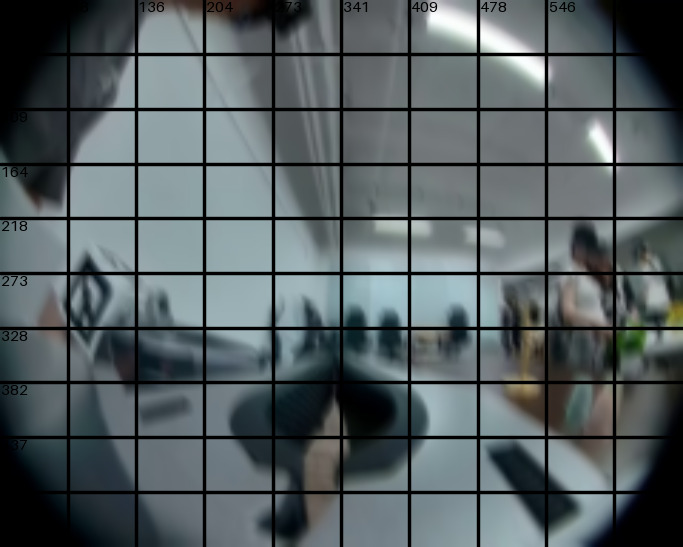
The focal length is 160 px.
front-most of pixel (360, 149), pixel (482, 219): pixel (360, 149)
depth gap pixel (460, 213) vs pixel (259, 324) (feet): 6.1
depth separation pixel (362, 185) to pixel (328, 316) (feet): 1.9
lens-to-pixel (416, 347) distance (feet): 8.4
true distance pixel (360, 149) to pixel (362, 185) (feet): 3.0
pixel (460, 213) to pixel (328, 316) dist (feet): 13.7
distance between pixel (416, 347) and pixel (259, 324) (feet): 8.4
